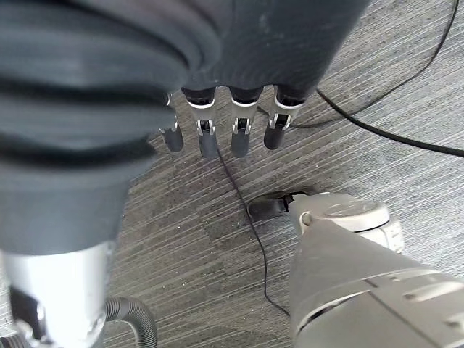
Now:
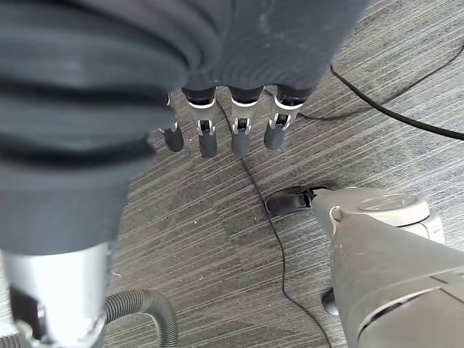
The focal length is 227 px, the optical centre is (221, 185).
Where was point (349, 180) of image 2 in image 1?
[326, 185]
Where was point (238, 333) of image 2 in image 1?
[222, 338]
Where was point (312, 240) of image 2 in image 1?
[292, 244]
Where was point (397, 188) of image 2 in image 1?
[372, 193]
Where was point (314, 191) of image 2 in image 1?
[293, 196]
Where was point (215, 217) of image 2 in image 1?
[198, 222]
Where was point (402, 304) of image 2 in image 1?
[334, 306]
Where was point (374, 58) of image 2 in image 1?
[349, 68]
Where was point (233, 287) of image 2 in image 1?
[216, 292]
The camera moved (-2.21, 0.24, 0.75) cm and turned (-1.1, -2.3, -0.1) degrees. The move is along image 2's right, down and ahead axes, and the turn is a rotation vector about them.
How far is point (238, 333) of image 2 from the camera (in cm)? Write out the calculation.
Same point in image 1: (222, 338)
Lens distortion: small
Corrected for the turn = (222, 338) rotated by (1.1, 2.3, 0.1) degrees = (231, 332)
Disparity in x = 231 - 238 = -7 px, too small to triangulate
Estimated depth ≈ 67.5 cm
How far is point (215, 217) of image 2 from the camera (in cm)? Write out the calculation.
Same point in image 1: (198, 222)
Lens distortion: small
Corrected for the turn = (198, 222) rotated by (1.1, 2.3, 0.1) degrees = (207, 217)
Disparity in x = 207 - 215 = -8 px, too small to triangulate
Estimated depth ≈ 64.1 cm
